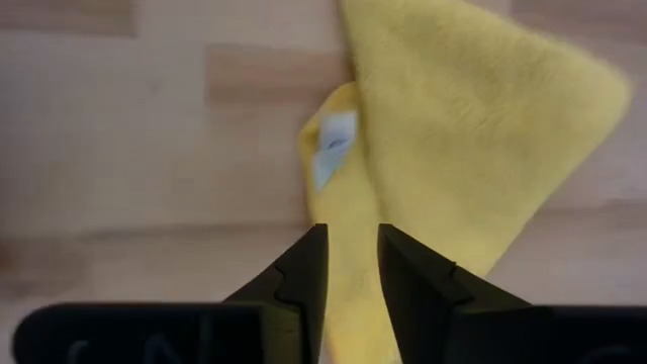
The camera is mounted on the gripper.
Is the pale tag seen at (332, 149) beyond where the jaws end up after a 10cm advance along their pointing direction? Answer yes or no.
no

